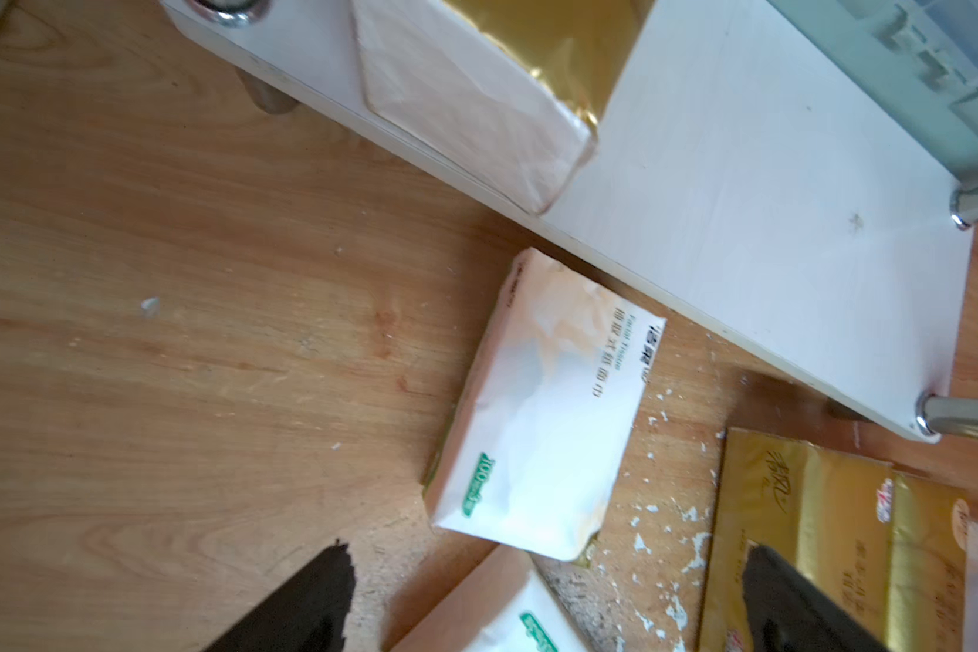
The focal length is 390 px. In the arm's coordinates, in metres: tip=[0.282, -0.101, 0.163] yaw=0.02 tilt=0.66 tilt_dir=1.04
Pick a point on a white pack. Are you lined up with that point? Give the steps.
White pack: pixel (521, 477)
Going straight down, the gripper lands at: (466, 474)
Error right in the picture ≈ 0.026 m
Error up in the picture ≈ -0.004 m
Picture right, in the arm's axes = (cos(yaw), sin(yaw)) = (cos(0.02), sin(0.02)) = (1.000, 0.020)
Picture up, in the arm's axes = (-sin(yaw), cos(yaw)) = (-0.020, 1.000)
Move = error right * picture right + error up * picture up = 0.026 * (1.000, 0.020) + (-0.004) * (-0.020, 1.000) = (0.026, -0.003) m
New position = tip + move = (0.282, -0.101) + (0.026, -0.003) = (0.308, -0.104) m
Distance to move = sqrt(0.026^2 + (-0.003)^2) = 0.026 m
Lined up (within 0.02 m)? 0.026 >= 0.02, so no
